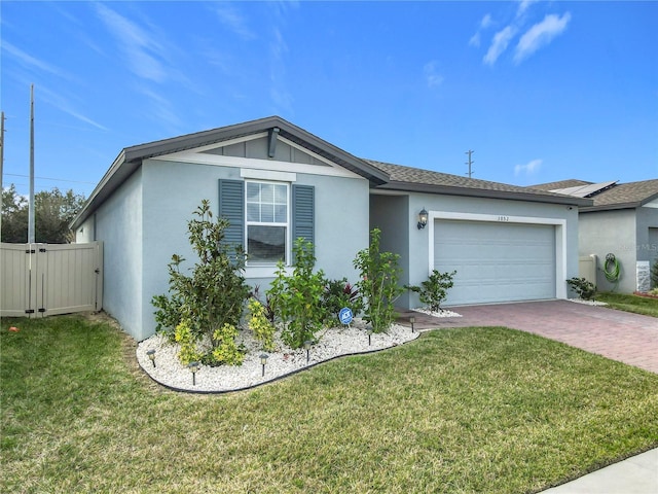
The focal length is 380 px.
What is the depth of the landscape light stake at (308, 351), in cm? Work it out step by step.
Endpoints: (309, 340), (306, 363)
Actual size ≈ 32.4 cm
Size in the image = √((309 − 306)² + (363 − 340)²) = 23 px
Depth = focal length × actual size / size in the image = 380 × 32.4 / 23 = 535.3 cm
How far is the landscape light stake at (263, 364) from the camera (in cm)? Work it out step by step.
Endpoints: (263, 353), (263, 377)
Actual size ≈ 29.9 cm
Size in the image = 377 − 353 = 24 px
Depth = focal length × actual size / size in the image = 380 × 29.9 / 24 = 473.4 cm
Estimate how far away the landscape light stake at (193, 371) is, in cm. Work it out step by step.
Endpoints: (194, 361), (193, 385)
Actual size ≈ 29.2 cm
Size in the image = √((194 − 193)² + (385 − 361)²) = 24 px
Depth = focal length × actual size / size in the image = 380 × 29.2 / 24 = 462.3 cm
